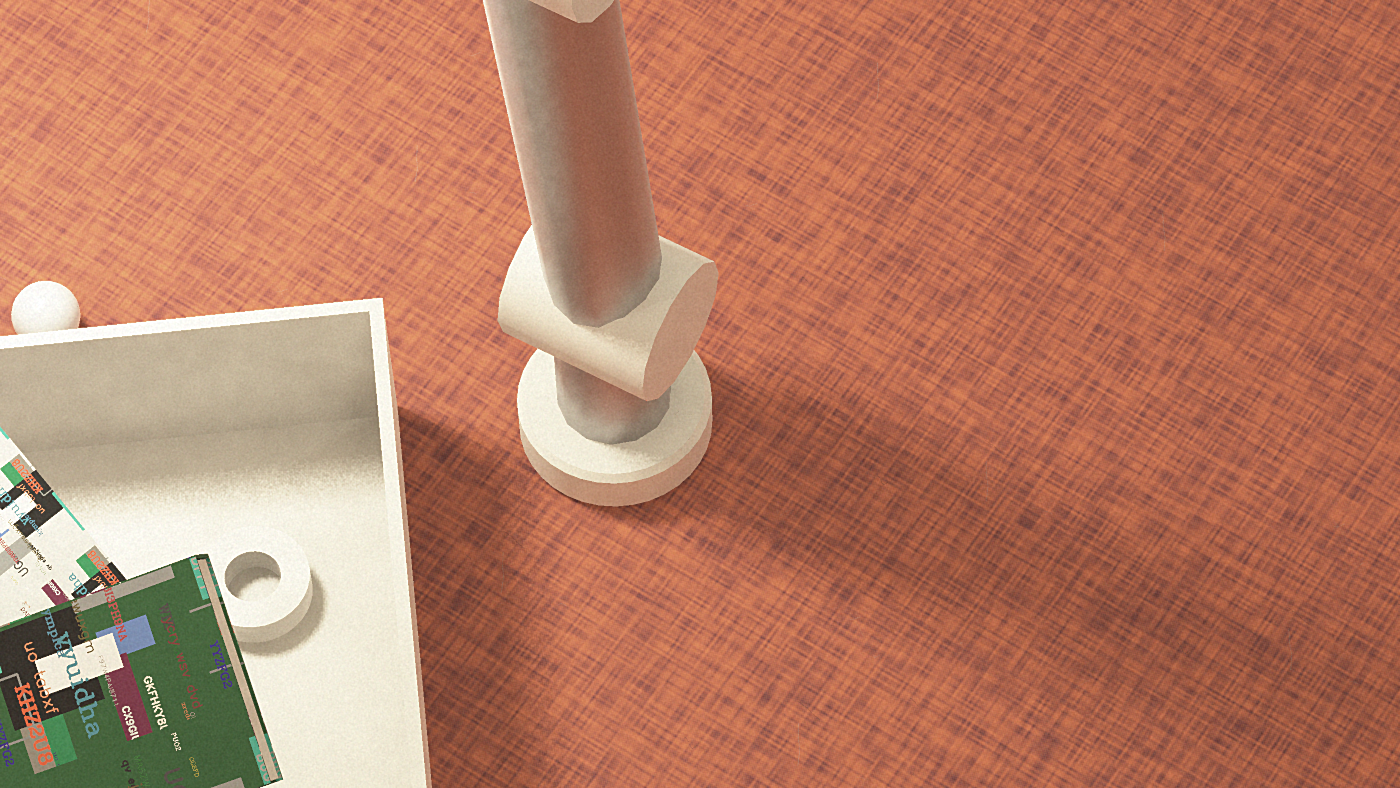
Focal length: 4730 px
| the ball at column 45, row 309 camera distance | 2.73 meters |
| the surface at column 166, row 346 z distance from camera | 2.64 meters |
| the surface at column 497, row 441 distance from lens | 2.73 meters |
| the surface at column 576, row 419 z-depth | 2.68 meters |
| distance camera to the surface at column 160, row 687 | 2.47 meters |
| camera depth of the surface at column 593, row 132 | 2.37 meters |
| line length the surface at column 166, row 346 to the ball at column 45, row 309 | 0.12 meters |
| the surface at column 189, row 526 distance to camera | 2.70 meters |
